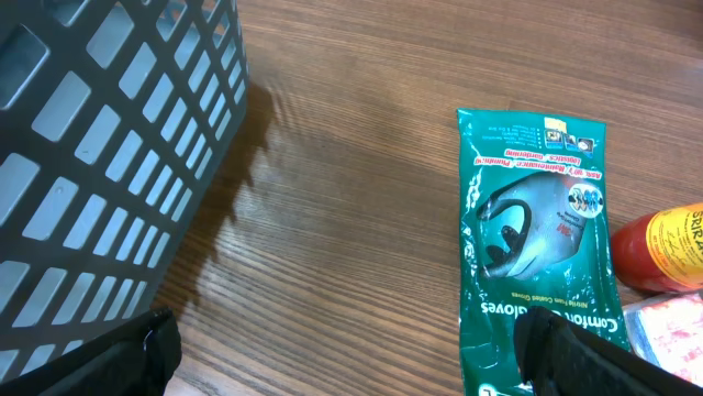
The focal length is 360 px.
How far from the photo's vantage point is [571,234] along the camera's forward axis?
300mm

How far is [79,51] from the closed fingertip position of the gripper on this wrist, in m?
0.142

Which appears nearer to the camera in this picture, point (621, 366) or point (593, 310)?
point (621, 366)

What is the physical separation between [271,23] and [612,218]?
15.51 inches

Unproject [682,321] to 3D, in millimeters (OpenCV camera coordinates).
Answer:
(252, 93, 269)

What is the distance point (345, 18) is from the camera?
394mm

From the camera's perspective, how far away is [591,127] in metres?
0.334

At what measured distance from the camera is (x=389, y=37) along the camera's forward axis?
387 mm

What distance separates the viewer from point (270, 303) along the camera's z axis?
29.5cm

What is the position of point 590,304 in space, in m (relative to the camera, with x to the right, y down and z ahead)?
(0.190, 0.083, 0.282)

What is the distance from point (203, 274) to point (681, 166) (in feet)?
1.496

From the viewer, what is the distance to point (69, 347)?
0.193 m

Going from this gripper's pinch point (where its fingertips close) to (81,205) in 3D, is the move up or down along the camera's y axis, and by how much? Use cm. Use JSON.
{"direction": "up", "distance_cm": 3.1}

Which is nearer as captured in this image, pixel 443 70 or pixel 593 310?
pixel 593 310

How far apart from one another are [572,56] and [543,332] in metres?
0.399

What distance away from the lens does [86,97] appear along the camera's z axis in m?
0.144

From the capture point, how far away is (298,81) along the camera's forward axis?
36.6cm

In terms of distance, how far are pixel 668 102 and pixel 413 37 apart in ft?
0.892

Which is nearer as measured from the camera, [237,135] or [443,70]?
[237,135]

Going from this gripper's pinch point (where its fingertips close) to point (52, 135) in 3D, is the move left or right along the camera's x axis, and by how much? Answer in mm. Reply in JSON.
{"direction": "left", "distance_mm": 114}

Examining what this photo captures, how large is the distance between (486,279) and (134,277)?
0.258 meters

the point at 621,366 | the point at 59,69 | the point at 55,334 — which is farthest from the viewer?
the point at 55,334

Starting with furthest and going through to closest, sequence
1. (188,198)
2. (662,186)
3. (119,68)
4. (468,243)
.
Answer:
1. (662,186)
2. (468,243)
3. (188,198)
4. (119,68)

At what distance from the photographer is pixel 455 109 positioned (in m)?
0.358

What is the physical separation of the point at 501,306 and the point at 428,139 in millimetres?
163

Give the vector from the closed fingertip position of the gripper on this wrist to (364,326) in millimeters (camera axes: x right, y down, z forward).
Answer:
(10, 69, 195)

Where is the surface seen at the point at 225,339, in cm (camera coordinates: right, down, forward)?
(-10.2, 11.2, 28.5)
